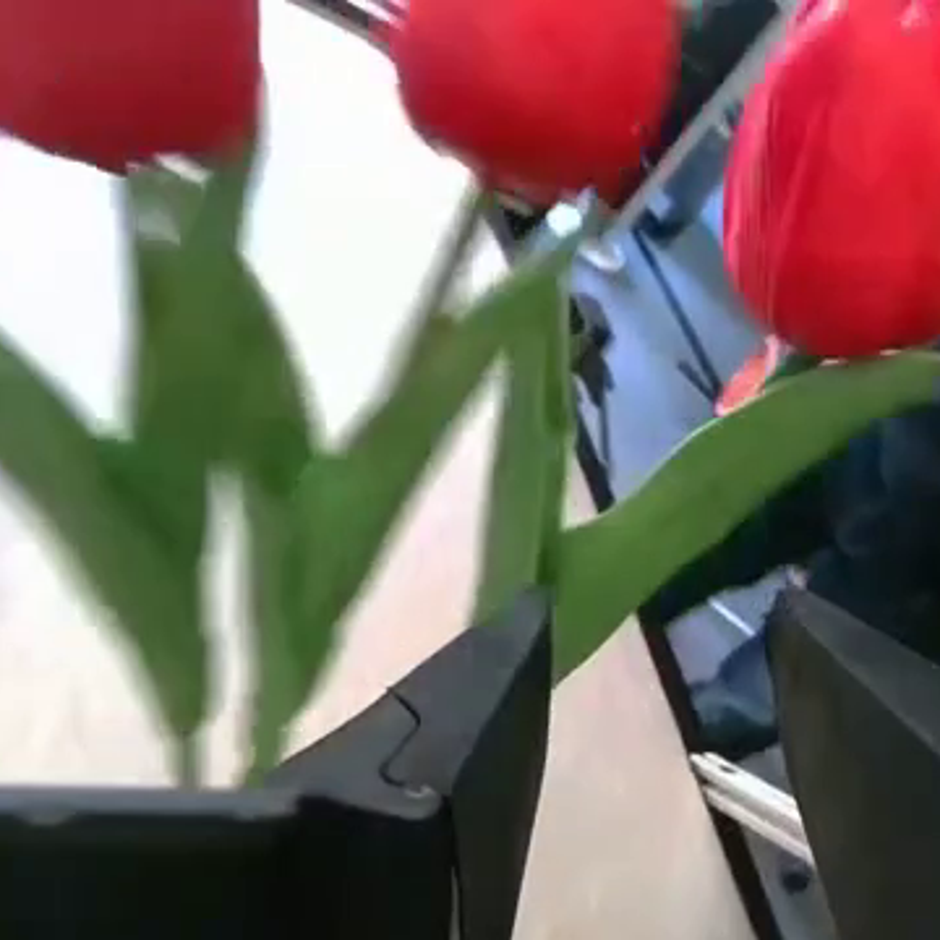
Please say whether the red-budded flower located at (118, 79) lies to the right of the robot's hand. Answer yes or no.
no

